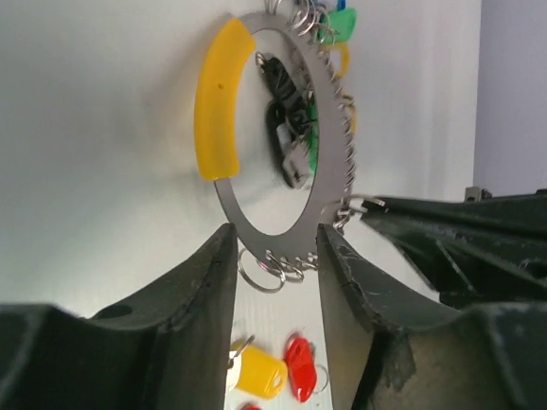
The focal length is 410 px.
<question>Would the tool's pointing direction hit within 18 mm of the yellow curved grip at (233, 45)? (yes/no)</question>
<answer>No.</answer>
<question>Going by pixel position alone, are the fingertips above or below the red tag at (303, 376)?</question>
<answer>Above.</answer>
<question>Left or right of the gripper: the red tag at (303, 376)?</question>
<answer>Right.</answer>
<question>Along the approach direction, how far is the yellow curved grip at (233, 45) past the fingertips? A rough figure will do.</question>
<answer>75 mm.</answer>
